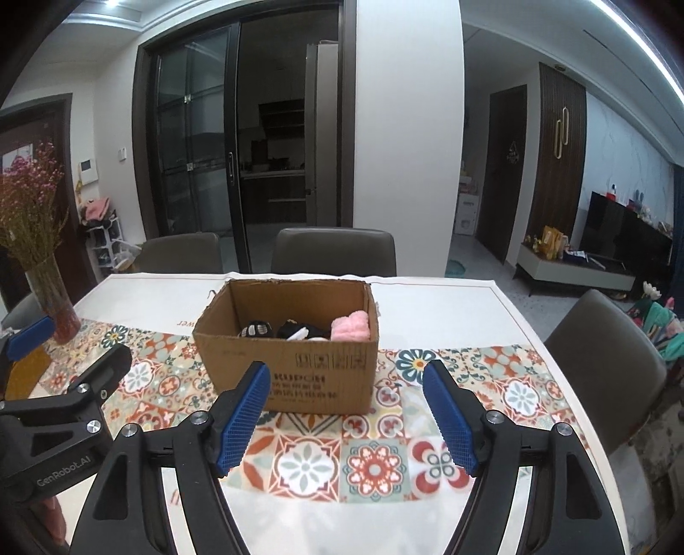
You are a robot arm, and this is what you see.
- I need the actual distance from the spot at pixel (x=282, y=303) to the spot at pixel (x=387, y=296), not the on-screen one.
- 31.5 centimetres
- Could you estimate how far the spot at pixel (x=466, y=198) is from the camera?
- 319.3 centimetres
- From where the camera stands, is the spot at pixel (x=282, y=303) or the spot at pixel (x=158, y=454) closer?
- the spot at pixel (x=158, y=454)
